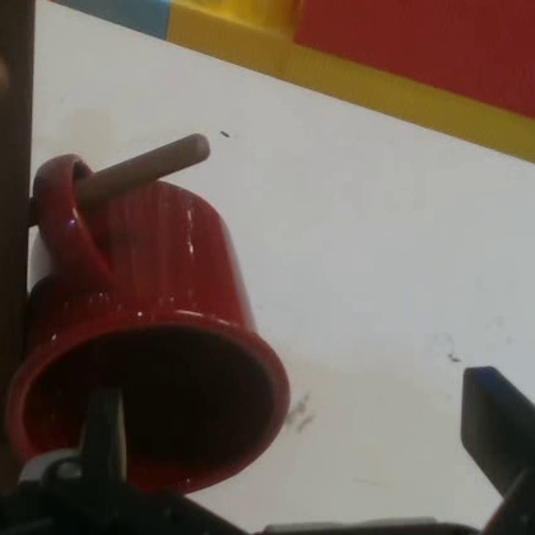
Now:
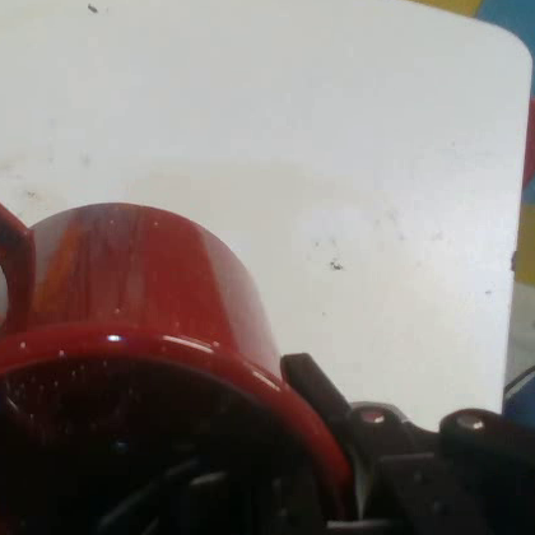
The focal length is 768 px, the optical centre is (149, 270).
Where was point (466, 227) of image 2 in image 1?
out of view
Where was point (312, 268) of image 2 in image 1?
[432, 357]
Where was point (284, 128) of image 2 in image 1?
[396, 241]
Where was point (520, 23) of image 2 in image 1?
out of view
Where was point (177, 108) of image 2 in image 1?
[302, 218]
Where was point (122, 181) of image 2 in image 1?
[259, 271]
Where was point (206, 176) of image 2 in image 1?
[332, 273]
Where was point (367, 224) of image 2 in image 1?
[477, 326]
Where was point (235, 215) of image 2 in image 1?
[359, 308]
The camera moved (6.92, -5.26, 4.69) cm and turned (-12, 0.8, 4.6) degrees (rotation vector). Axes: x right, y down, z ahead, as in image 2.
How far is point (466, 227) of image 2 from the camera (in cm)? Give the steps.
Same point in image 1: out of view, so can't triangulate
Estimated depth ≈ 40.7 cm
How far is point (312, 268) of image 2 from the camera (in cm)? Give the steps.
Same point in image 1: (432, 357)
Lens distortion: small
Without the rotation = (432, 357) rotated by (12, -0.8, -4.6) degrees = (420, 173)
Shift in x = 420 - 312 = 108 px
Pixels from centre = 420 - 149 = 271 px
Depth = (focal length · move right - pixels from centre · move ahead) / shift = (768 · 6.92 - 271 · 4.69) / 108 = (5314.56 - 1270.99) / 108 = 4043.57 / 108 = 37.4 cm
